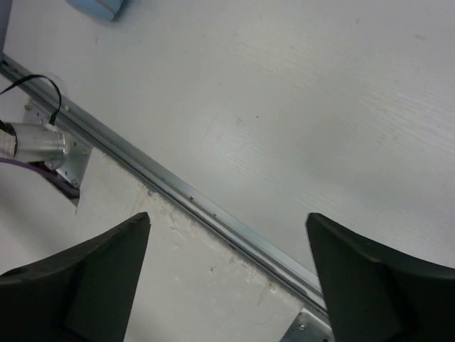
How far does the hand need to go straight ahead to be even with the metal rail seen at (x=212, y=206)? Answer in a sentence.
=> Projected onto the approach axis, the distance from the fingertips to the metal rail seen at (x=212, y=206) comes to 14.4 cm.
